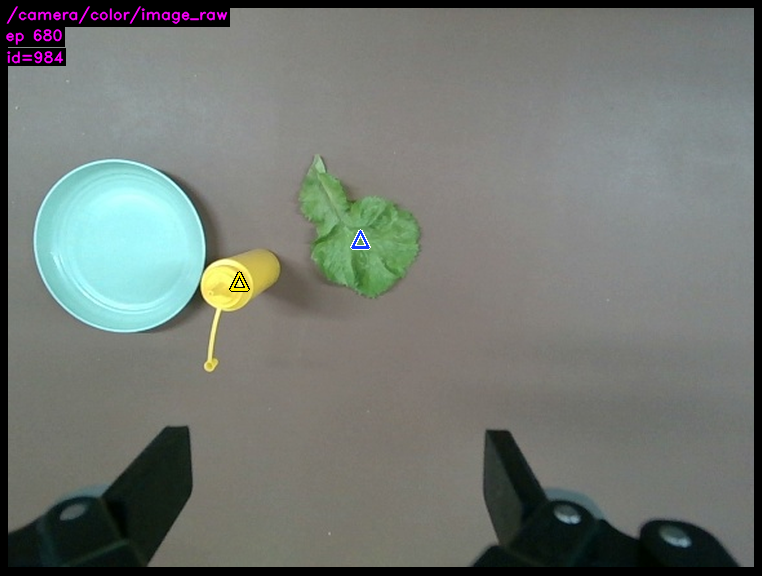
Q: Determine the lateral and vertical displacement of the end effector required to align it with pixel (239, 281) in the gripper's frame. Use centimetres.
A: Left 11 centimeters; up 1 centimeter
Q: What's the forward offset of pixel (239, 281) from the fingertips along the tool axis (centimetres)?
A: 28 centimeters
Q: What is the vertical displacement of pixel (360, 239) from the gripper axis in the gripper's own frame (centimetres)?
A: Up 3 centimeters
